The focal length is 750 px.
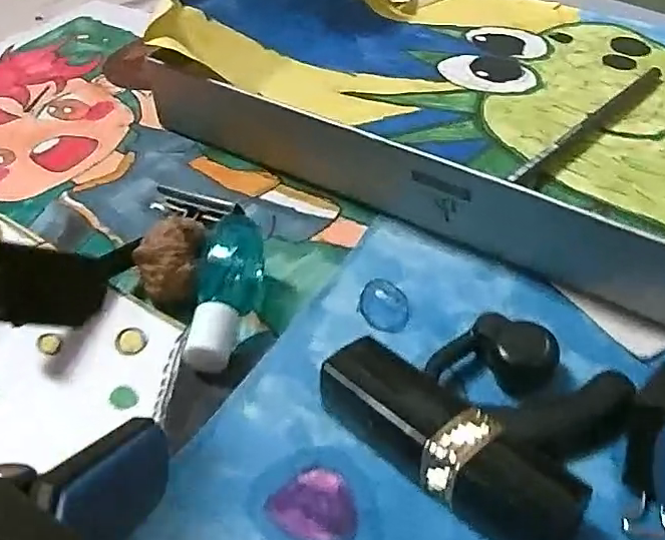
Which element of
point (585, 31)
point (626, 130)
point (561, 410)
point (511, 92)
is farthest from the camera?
point (585, 31)

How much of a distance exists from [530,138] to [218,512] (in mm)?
219

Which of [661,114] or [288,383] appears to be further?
[661,114]

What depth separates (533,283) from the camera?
25.2cm

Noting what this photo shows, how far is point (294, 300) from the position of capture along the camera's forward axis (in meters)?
0.255

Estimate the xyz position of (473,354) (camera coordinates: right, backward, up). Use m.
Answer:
(0.043, -0.227, -0.026)

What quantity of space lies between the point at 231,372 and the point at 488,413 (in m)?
0.083

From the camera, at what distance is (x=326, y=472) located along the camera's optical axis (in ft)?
0.650

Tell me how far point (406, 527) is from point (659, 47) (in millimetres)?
337

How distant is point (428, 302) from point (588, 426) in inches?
2.90

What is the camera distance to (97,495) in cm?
10.4

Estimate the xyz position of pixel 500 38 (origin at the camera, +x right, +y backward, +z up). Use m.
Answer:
(0.096, -0.418, 0.136)

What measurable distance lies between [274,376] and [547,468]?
0.091 metres

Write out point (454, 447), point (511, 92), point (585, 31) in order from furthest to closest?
point (585, 31), point (511, 92), point (454, 447)

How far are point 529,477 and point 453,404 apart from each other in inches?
1.17

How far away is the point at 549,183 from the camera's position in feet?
0.967

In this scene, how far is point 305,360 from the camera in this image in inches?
9.15

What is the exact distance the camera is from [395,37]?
42.2 centimetres

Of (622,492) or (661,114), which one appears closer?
(622,492)

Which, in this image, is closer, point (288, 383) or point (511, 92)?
point (288, 383)

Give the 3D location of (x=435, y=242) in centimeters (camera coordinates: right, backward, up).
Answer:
(3.8, -27.2, 1.0)

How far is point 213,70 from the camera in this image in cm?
30.9

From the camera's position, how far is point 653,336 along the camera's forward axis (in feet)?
0.745
